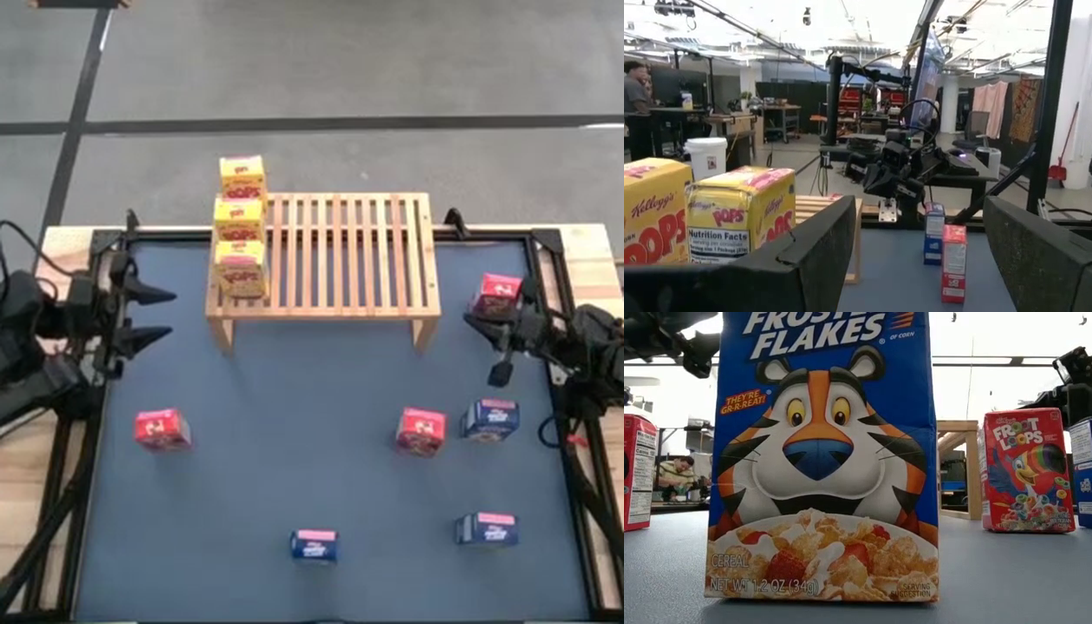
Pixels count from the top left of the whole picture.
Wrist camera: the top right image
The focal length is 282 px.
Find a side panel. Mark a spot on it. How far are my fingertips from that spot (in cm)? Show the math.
Where the fingertips would meet: pixel (921, 207), depth ≈ 11.0 cm
Side panel: pixel (739, 216), depth ≈ 15.5 cm
Forward = object depth − fingertip depth = 15.5 − 11.0 = 4.5 cm
Right of the fingertips ≈ -9.6 cm
Down from the fingertips ≈ 1.3 cm
Total distance = √(forward² + right² + down²) = √(4.5² + (-9.6)² + 1.3²) = 10.7 cm
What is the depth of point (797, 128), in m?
5.79
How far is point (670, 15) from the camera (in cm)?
472.6
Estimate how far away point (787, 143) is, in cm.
574.3
